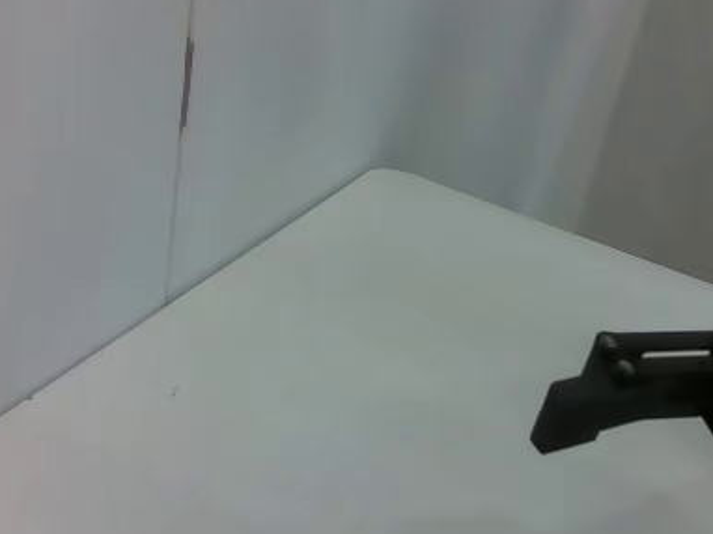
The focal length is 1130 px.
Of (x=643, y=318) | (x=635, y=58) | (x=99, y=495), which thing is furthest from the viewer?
(x=635, y=58)

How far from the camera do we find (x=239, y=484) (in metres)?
0.503

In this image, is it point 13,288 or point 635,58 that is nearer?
point 13,288

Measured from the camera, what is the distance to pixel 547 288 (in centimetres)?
70.5

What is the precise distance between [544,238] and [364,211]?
123 millimetres

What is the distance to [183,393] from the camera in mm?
551

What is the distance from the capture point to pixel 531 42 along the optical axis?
3.354 ft

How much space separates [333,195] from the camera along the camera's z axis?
0.760 metres

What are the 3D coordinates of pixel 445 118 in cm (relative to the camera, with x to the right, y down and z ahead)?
(7.0, -11.6, 89.7)

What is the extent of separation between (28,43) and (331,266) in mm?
284

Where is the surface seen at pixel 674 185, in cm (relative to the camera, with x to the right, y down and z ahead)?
(42.0, -10.7, 150.2)

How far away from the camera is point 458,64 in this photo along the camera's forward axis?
872 millimetres

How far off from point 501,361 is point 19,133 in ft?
0.964

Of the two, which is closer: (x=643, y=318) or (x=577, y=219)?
(x=643, y=318)

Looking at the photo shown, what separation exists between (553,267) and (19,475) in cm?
37.6

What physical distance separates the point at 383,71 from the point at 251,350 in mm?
243

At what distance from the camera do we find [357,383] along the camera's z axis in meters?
0.584

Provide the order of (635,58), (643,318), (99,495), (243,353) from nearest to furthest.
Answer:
(99,495) < (243,353) < (643,318) < (635,58)

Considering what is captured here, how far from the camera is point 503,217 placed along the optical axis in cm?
78.1

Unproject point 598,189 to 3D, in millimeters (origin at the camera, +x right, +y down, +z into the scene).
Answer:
(329, -105, 1548)

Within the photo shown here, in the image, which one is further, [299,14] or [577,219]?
[577,219]

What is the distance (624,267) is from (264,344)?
10.79 inches

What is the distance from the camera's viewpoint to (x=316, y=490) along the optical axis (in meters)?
0.508
